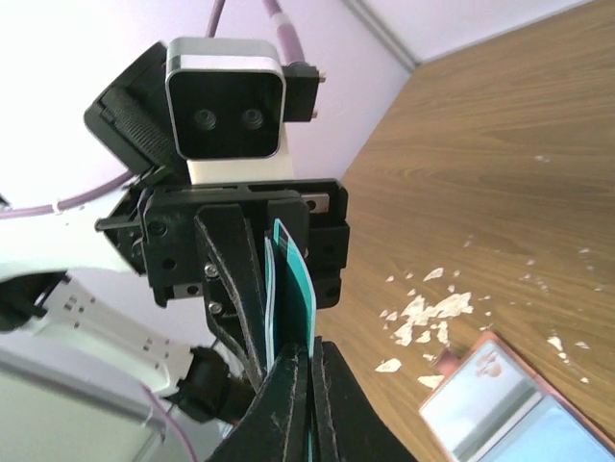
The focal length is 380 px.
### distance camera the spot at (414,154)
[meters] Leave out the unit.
0.646

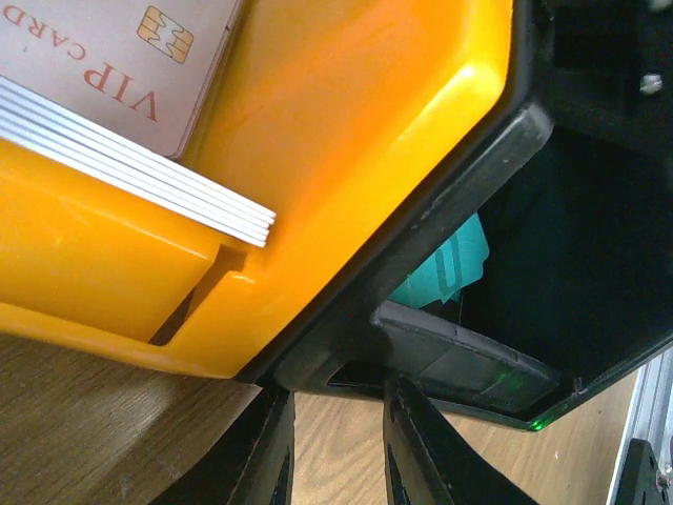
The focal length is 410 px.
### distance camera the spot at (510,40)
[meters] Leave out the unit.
0.052

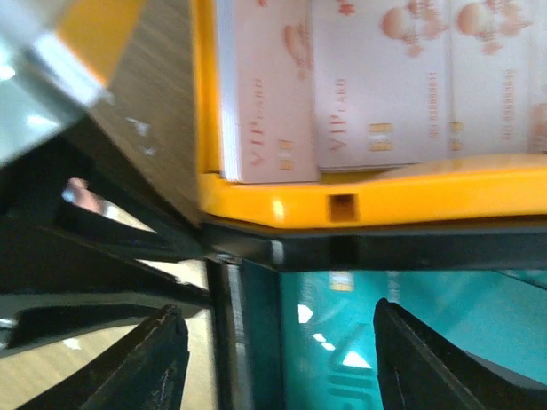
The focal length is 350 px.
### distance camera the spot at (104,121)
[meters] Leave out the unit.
0.181

